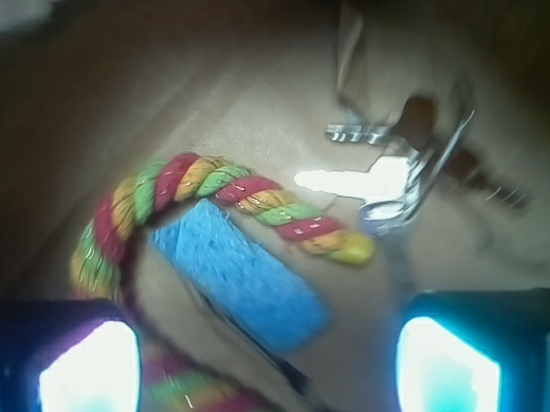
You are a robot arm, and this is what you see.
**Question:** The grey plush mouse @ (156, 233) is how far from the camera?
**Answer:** No grey plush mouse in this image.

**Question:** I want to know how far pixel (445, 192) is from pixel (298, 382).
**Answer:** 10.1 cm.

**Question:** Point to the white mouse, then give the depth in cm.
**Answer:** Not visible.

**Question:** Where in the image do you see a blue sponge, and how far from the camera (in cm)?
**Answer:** (245, 276), 12.7 cm

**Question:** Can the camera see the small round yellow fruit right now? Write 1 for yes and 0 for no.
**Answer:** 0

